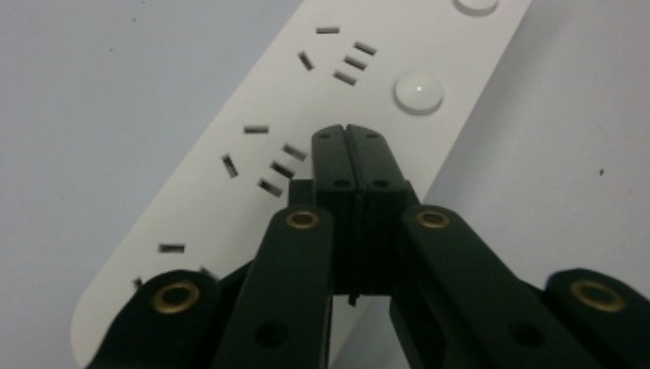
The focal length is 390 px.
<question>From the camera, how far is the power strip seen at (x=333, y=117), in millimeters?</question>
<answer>117 millimeters</answer>
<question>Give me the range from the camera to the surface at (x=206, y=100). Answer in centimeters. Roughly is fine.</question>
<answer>16 centimeters</answer>
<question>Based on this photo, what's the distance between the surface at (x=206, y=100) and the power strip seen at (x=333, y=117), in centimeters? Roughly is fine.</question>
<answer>7 centimeters</answer>
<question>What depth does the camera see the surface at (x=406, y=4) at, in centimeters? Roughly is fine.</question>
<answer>13 centimeters</answer>
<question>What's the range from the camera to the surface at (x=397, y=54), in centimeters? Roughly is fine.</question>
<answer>12 centimeters</answer>
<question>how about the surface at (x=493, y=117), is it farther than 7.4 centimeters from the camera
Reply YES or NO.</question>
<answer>YES</answer>
